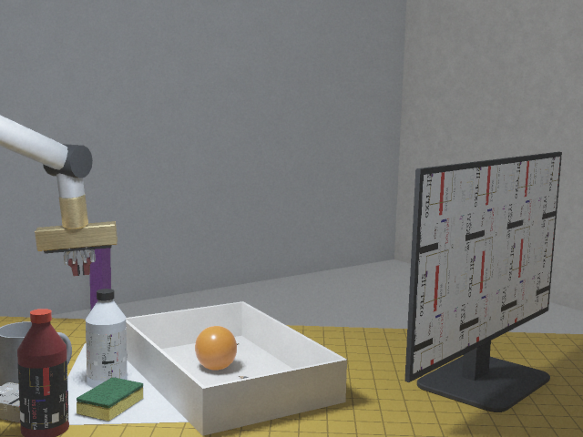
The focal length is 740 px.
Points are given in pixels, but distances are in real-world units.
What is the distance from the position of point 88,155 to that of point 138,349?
40.3 cm

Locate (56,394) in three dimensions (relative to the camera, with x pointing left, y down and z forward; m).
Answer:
(0.345, 0.259, 1.086)

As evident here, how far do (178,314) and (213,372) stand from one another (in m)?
0.174

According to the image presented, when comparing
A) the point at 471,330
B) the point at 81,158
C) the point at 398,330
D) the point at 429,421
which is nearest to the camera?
the point at 429,421

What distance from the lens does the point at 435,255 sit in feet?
3.724

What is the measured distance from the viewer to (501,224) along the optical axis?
4.251 feet

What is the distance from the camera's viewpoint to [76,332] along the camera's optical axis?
61.31 inches

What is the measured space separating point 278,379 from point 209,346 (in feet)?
0.675

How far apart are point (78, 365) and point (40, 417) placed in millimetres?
297

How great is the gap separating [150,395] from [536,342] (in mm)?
819

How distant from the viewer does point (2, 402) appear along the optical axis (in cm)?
114.2

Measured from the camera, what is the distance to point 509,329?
1.382 metres

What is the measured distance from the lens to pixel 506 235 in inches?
51.79

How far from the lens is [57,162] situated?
4.631 ft

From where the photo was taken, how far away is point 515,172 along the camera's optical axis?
1310 millimetres

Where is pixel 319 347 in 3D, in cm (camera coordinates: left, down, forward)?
(-4.8, 22.5, 128.8)

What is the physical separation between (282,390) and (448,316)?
0.291 metres

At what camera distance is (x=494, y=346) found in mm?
1532

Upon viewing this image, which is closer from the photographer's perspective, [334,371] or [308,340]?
[334,371]

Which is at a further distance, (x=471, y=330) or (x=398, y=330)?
(x=398, y=330)

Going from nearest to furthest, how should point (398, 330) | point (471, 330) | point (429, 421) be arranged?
1. point (429, 421)
2. point (471, 330)
3. point (398, 330)

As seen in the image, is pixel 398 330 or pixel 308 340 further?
pixel 398 330

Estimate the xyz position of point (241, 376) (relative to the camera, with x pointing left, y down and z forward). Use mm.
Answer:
(89, 282, 1317)
